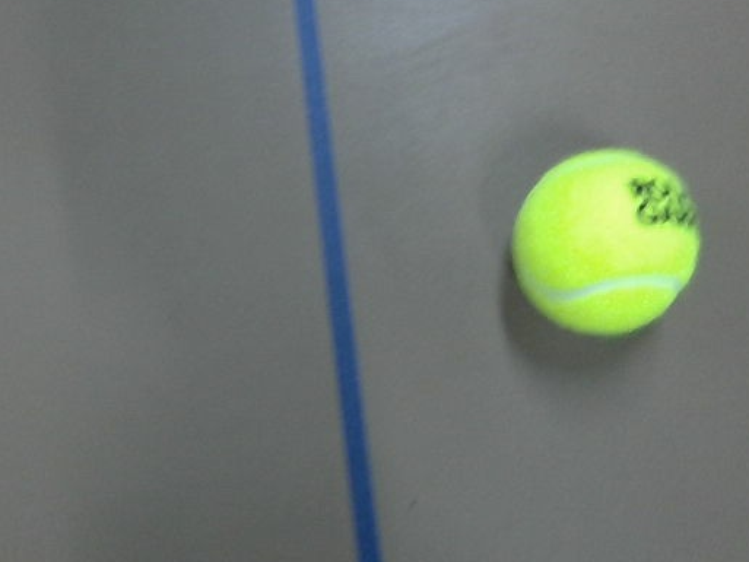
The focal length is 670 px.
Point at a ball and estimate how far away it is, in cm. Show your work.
Pixel: (606, 228)
Opposite edges: (547, 317), (664, 165)
Size in pixels = √((664 - 547)² + (317 - 165)²) = 192 px
Actual size ≈ 6.9 cm
Distance = focal length · actual size / size in pixels = 670 · 6.9 / 192 = 24.1 cm
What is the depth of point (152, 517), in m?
0.25
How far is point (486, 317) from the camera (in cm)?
26.8
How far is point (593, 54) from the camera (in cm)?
29.1
